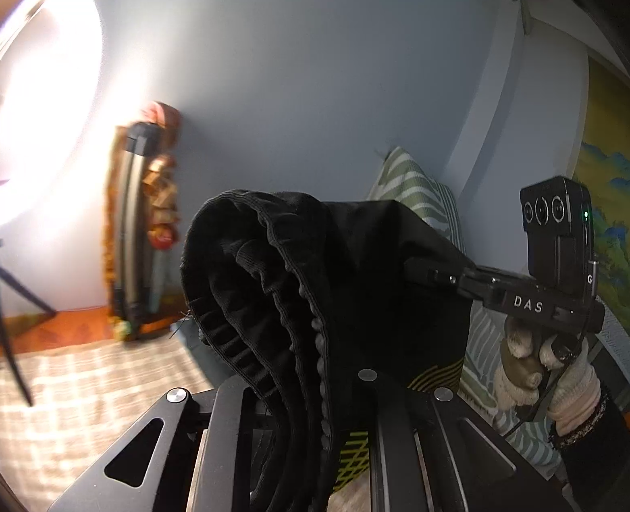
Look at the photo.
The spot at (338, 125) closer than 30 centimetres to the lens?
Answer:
Nope
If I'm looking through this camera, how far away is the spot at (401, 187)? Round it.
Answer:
Close to 60 centimetres.
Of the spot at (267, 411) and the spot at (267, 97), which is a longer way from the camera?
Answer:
The spot at (267, 97), by depth.
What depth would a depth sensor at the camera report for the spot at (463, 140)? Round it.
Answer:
The spot at (463, 140) sits about 91 centimetres away.
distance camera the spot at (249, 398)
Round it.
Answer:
Roughly 7 centimetres.
